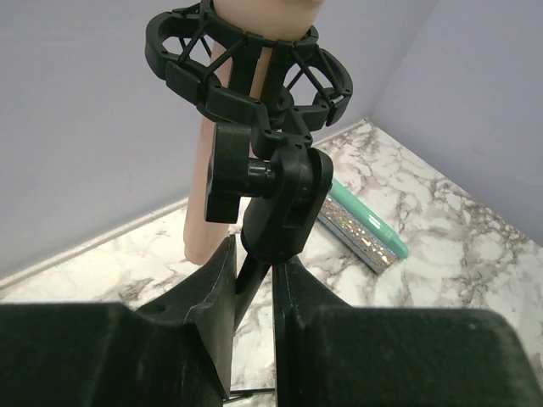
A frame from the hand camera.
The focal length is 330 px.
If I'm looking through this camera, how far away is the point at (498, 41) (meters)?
0.644 m.

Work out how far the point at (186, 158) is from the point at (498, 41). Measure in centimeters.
65.0 cm.

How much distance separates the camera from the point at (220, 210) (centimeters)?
10.4 cm.

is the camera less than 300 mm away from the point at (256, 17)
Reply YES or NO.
YES.

